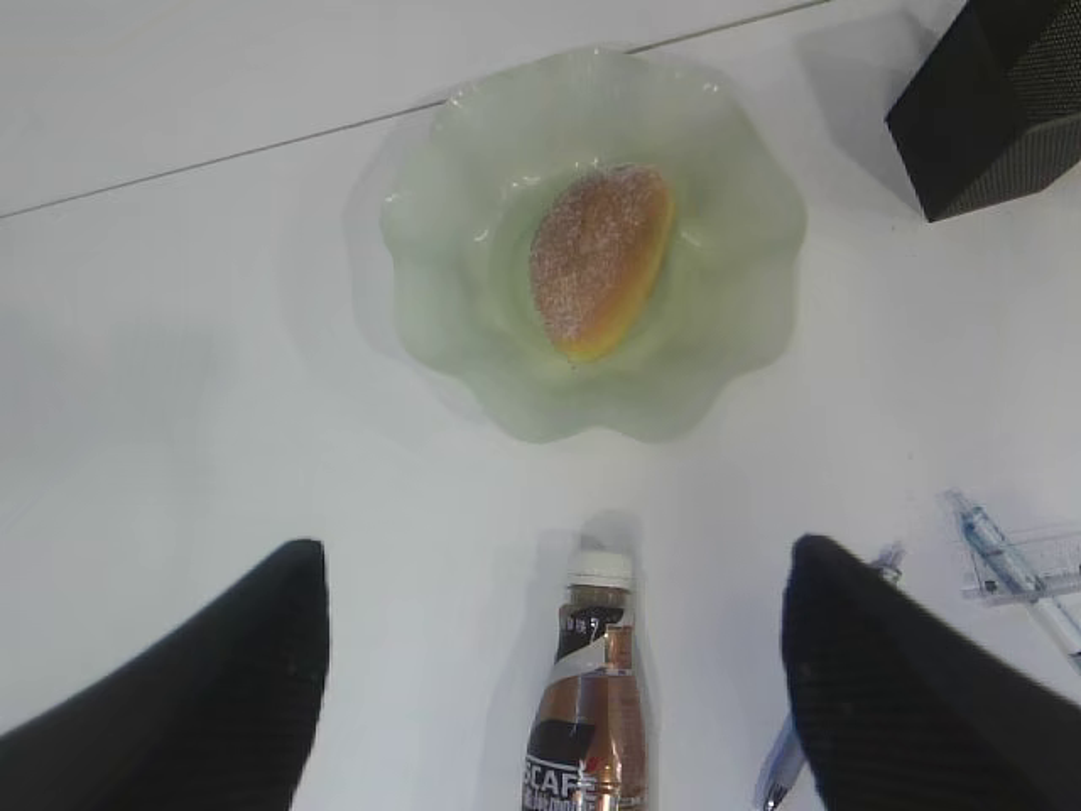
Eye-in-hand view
The z-distance from the camera to the black pen holder at (985, 125) is 40.9 centimetres.
The object referred to as the bread at (602, 235) is roughly 10.4 centimetres long.
Measured across, the bread at (602, 235) comes to 6.7 centimetres.
